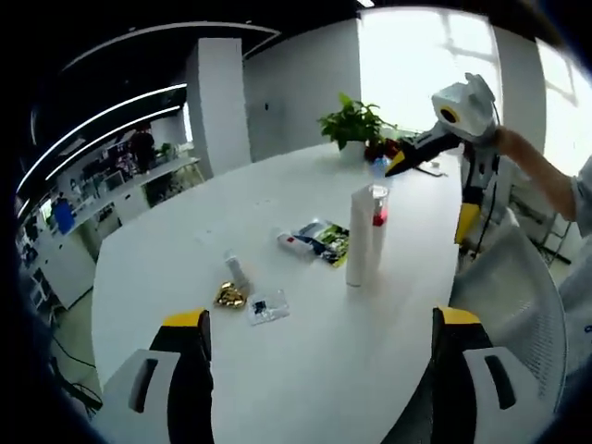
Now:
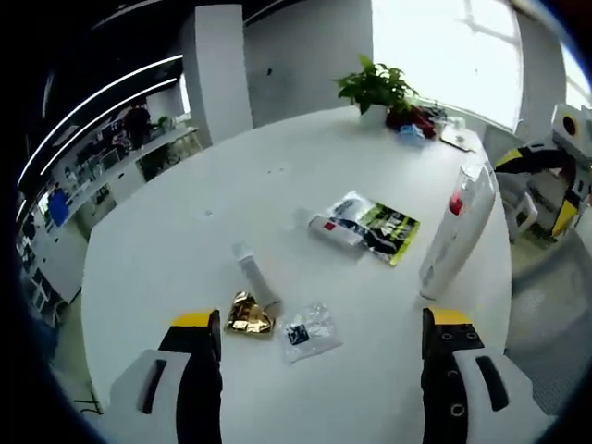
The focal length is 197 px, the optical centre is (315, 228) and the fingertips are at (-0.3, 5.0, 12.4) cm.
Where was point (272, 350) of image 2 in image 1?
[241, 316]
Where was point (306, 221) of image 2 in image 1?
[276, 236]
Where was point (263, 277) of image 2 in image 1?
[241, 270]
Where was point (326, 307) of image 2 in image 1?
[281, 291]
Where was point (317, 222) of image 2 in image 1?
[283, 237]
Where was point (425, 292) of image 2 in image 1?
[349, 281]
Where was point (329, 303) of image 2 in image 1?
[284, 289]
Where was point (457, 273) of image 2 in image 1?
[376, 268]
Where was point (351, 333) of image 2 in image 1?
[297, 308]
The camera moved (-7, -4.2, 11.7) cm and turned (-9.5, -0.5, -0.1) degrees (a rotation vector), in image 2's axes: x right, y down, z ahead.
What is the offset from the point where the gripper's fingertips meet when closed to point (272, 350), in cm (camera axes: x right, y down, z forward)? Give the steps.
In image 1: (241, 316)
Lens distortion: too large to triangulate
Estimated depth ≈ 19.1 cm
Right of the camera ≈ -5.0 cm
Down from the camera ≈ 14.0 cm
Offset = (right, down, depth) - fingertips = (-5.0, 14.0, 19.1) - (-0.3, 5.0, 12.4) = (-4.7, 9.0, 6.7) cm
Is that point where the fingertips would close? no
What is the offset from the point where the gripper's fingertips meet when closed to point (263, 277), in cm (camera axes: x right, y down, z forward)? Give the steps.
In image 1: (241, 270)
Lens distortion: small
With the camera's turn undone = (241, 270) rotated by (9.5, 0.5, 0.1) degrees = (244, 237)
Shift in y = 237 - 277 = -40 px
Pixels from centre = 237 - 228 = 9 px
Depth = (focal length × move down - pixels from centre × move ahead) / shift = (197 × (-4.2) - 9 × 11.7) / (-40) = (-827.4 - 105.3) / (-40) = -932.7 / (-40) = 23.3 cm
Right of the camera ≈ -6.6 cm
Down from the camera ≈ 6.1 cm
Offset = (right, down, depth) - fingertips = (-6.6, 6.1, 23.3) - (-0.3, 5.0, 12.4) = (-6.3, 1.1, 10.9) cm
Is that point where the fingertips would close? no
